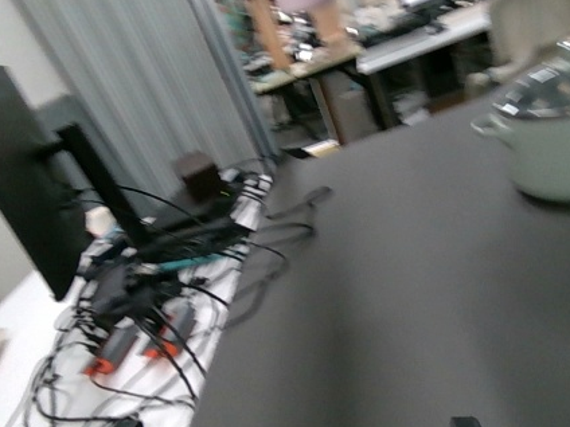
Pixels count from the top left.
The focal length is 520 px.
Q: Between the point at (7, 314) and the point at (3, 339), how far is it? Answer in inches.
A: about 5.9 inches
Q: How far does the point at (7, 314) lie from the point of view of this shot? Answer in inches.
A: about 48.4 inches
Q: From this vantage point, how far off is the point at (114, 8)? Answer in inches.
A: about 92.6 inches
